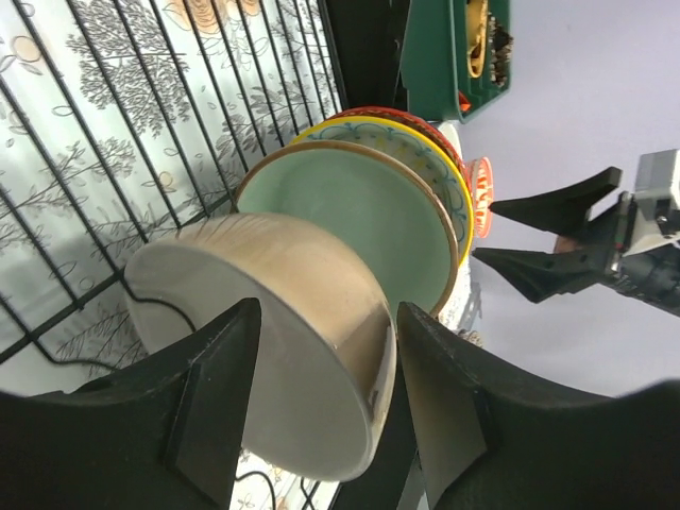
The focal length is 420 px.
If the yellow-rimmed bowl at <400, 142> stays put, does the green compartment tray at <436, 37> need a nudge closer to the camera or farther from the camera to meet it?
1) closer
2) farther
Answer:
1
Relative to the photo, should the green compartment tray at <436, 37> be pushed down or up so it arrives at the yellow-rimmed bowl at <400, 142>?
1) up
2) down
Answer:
2
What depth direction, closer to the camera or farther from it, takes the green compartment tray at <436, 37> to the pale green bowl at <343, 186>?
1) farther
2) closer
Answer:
2
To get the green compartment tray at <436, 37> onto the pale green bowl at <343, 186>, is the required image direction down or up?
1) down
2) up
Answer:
1
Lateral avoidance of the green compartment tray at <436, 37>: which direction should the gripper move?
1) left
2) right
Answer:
1
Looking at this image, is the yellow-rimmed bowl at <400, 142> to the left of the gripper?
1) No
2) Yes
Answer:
1
